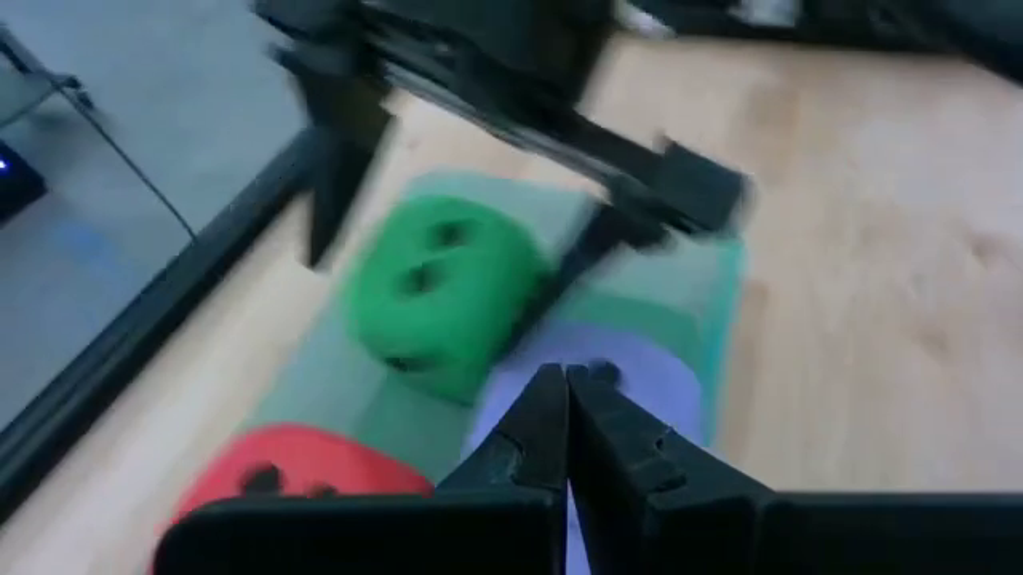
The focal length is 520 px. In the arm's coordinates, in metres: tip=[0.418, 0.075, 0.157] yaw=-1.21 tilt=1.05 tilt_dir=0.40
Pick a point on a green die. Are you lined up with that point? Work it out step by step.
Green die: pixel (435, 293)
Spot straight below the gripper: (566, 562)
Offset right in the picture ≈ -0.047 m
Offset up in the picture ≈ 0.079 m
Picture right, in the arm's axes = (cos(yaw), sin(yaw)) = (cos(-1.21), sin(-1.21)) = (0.353, -0.936)
Picture up, in the arm's axes = (-sin(yaw), cos(yaw)) = (0.936, 0.353)
Move = offset right * picture right + offset up * picture up = -0.047 * (0.353, -0.936) + 0.079 * (0.936, 0.353) = (0.057, 0.072) m
Goal = tip + move = (0.418, 0.075) + (0.057, 0.072) = (0.475, 0.147) m
Distance to move = sqrt(0.057^2 + 0.072^2) = 0.092 m
Lined up (within 0.02 m)? 0.092 >= 0.02, so no
